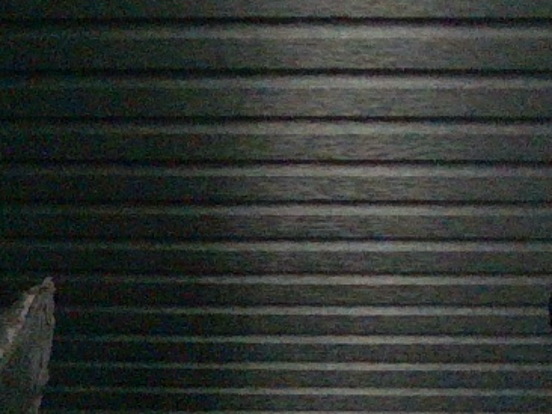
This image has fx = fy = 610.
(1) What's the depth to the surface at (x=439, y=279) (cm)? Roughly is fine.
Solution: 33
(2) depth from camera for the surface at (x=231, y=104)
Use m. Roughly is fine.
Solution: 0.27
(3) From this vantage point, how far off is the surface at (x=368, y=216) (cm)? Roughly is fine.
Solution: 31
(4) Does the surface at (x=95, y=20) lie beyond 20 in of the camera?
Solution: Nope
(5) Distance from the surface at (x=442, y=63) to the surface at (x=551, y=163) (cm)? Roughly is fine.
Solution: 8
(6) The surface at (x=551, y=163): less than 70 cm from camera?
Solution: Yep
